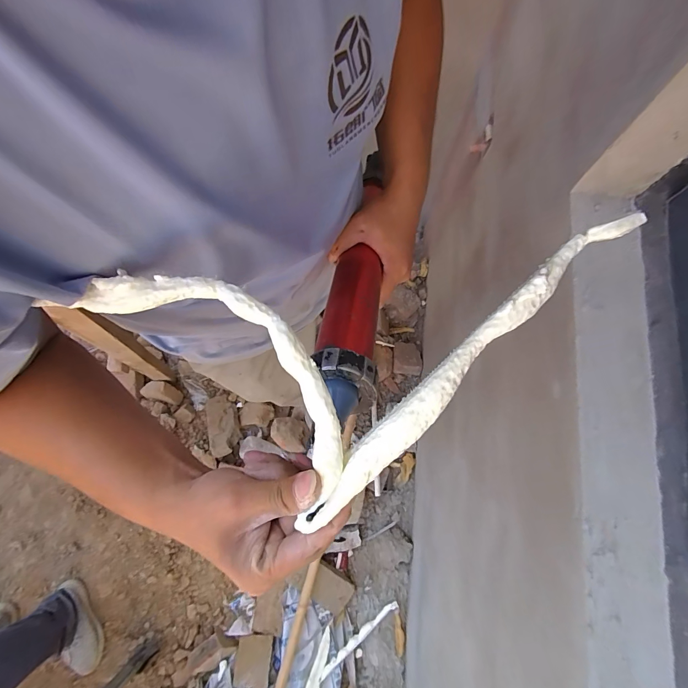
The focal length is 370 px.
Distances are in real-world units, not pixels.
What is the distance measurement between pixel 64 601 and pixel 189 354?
46.18 inches

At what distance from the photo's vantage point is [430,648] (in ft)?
2.98

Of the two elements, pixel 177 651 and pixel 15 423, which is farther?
pixel 177 651

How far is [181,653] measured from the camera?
1.20 m

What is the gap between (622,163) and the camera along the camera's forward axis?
385 mm

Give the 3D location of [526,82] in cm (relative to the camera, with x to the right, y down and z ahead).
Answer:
(30.1, -43.0, 60.0)

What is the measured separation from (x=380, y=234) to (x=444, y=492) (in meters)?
0.76

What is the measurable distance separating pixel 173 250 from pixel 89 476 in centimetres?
19.8

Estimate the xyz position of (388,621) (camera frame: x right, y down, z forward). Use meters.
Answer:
(0.153, 0.955, 1.258)

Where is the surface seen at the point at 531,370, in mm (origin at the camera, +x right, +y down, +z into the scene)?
(261, 36, 508)

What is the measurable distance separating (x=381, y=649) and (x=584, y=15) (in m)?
1.65

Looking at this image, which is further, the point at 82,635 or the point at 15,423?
the point at 82,635

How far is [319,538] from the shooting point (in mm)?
227

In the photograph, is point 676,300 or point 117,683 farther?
point 117,683

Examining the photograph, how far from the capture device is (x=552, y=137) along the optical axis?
1.630 ft

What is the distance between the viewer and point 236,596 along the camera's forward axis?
4.088 ft

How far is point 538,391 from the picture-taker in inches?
18.95

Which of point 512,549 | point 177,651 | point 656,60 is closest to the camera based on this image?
point 656,60

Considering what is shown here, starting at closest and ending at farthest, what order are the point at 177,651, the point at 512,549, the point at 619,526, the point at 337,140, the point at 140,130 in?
the point at 140,130
the point at 337,140
the point at 619,526
the point at 512,549
the point at 177,651

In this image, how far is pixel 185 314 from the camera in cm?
38.9

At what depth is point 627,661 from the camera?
341 millimetres

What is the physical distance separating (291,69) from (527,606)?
604 millimetres

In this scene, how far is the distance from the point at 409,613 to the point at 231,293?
1.38 meters
